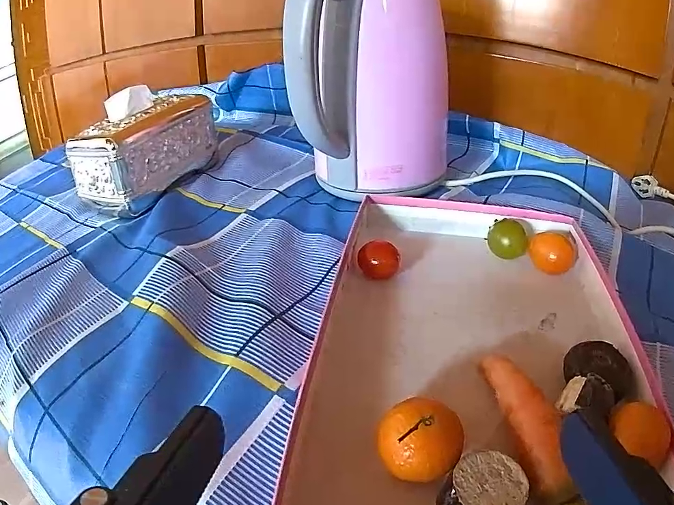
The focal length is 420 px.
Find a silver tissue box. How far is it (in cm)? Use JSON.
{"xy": [142, 151], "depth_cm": 38.1}
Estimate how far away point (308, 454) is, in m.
0.18
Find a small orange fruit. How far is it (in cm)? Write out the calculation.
Position in the image: (552, 251)
Edges: (552, 231), (552, 275)
Span in the image = 275 − 231 = 44 px
Real span ≈ 3.5 cm
Distance from the camera = focal length × real span ÷ span in the image = 420 × 3.5 ÷ 44 = 33.4 cm
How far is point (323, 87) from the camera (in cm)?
34.6
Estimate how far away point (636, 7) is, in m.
0.37
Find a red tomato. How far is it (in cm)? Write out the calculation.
Position in the image: (377, 260)
Edges: (356, 257), (400, 262)
Span in the image = √((400 − 356)² + (262 − 257)²) = 44 px
Real span ≈ 3.2 cm
Distance from the camera = focal length × real span ÷ span in the image = 420 × 3.2 ÷ 44 = 30.5 cm
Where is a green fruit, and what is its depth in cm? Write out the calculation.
Position in the image: (507, 237)
Edges: (486, 239), (528, 239)
Span in the image = 528 − 486 = 42 px
Real span ≈ 3.4 cm
Distance from the camera = focal length × real span ÷ span in the image = 420 × 3.4 ÷ 42 = 34.0 cm
